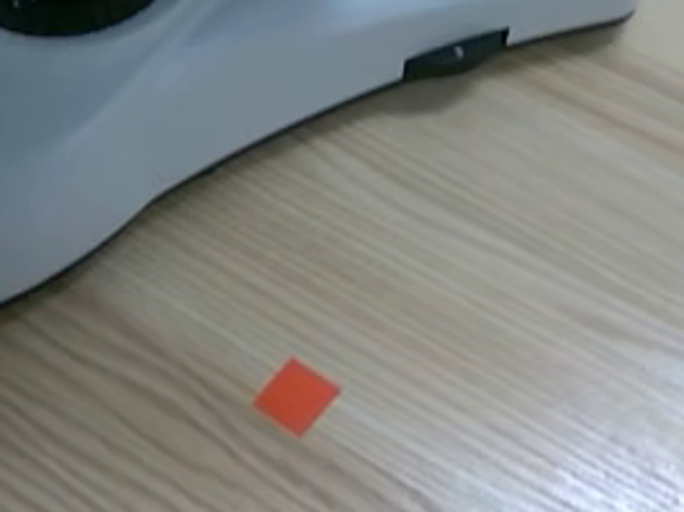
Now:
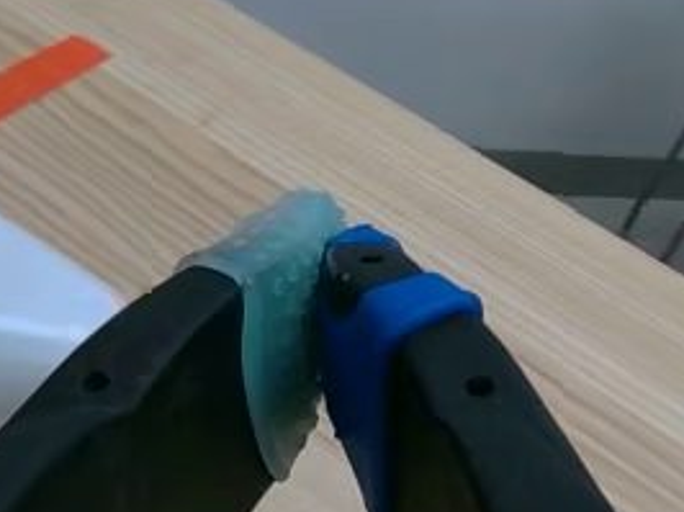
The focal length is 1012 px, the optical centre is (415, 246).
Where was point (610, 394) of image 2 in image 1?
out of view
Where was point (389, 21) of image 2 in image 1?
out of view
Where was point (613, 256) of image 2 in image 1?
out of view
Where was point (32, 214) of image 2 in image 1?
out of view
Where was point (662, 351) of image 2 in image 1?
out of view
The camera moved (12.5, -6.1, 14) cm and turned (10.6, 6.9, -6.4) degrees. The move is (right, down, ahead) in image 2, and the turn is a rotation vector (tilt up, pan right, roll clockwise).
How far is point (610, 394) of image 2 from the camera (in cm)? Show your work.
In image 1: out of view, so can't triangulate
Depth by eye ~ 34.4 cm
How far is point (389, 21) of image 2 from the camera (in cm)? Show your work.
In image 1: out of view, so can't triangulate
Depth by eye ~ 119.2 cm
